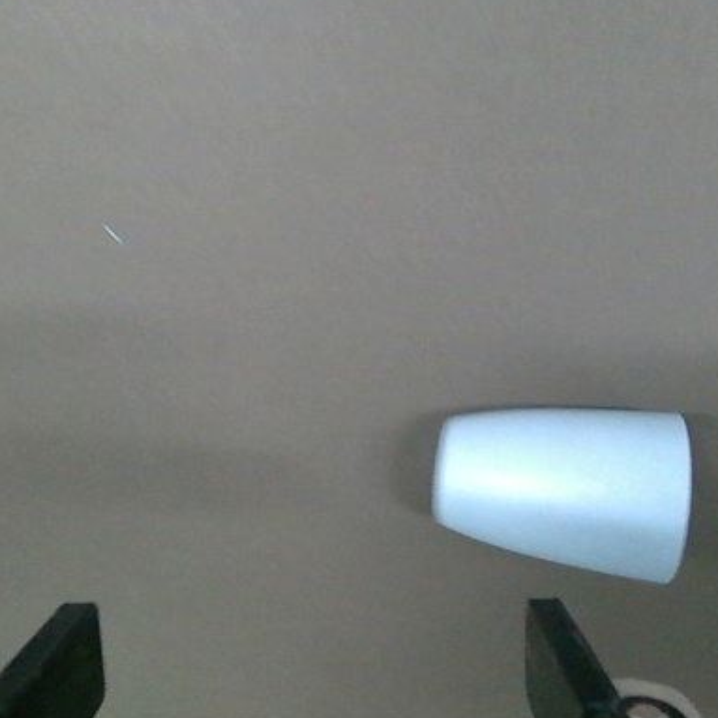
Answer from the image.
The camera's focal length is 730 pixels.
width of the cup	7.3 centimetres
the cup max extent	11.2 centimetres
